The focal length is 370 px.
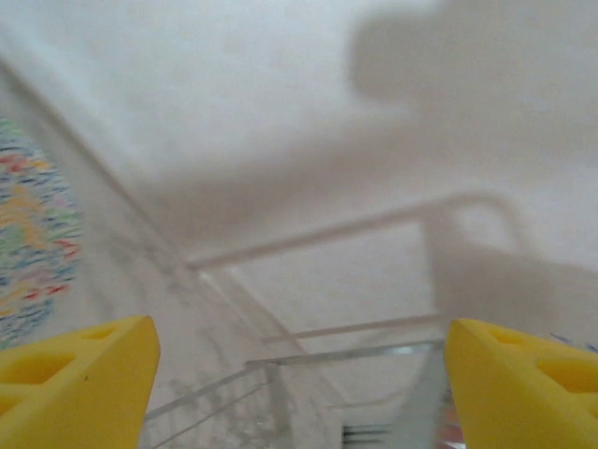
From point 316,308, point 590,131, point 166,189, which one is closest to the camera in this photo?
point 590,131

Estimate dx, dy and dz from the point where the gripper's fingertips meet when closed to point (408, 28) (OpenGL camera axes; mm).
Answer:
(96, 199, -222)

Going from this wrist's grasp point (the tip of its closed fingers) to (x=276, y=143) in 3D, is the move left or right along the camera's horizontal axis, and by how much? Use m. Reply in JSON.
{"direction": "left", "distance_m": 0.025}

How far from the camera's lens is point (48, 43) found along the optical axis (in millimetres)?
384

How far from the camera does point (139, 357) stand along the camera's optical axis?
8.6 cm

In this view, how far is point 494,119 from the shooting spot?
0.353m

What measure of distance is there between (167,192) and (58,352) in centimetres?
44.6

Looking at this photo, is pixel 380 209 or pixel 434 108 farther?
pixel 380 209

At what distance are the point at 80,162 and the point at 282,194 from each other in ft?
0.860

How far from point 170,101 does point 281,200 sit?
173 mm

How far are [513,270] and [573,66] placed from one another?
0.262 meters

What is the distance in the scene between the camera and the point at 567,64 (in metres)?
0.313

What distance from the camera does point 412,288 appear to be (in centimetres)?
53.6

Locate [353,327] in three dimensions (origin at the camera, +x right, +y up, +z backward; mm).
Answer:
(96, -181, -630)

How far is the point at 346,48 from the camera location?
33.7 centimetres

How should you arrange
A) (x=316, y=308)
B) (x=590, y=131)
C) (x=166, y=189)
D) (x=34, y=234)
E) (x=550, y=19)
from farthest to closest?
(x=316, y=308) > (x=166, y=189) > (x=34, y=234) > (x=590, y=131) > (x=550, y=19)

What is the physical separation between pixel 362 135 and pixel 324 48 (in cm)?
9.6

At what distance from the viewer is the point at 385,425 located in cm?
87.2

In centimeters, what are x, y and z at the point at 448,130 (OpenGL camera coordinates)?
(15.2, 9.4, -36.9)

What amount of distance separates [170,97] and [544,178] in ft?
1.351

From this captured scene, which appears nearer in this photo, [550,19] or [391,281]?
[550,19]

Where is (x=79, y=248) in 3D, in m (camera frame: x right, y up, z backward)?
(-0.249, -0.029, -0.415)

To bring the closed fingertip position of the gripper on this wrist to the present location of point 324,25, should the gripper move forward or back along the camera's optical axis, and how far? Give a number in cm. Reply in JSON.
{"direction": "forward", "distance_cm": 23.3}

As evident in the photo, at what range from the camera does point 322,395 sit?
2.721 feet

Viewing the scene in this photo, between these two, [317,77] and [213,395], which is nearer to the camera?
[317,77]

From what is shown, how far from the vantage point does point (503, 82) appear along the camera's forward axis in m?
0.331

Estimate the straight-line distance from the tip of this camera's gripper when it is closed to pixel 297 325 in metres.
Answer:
0.584
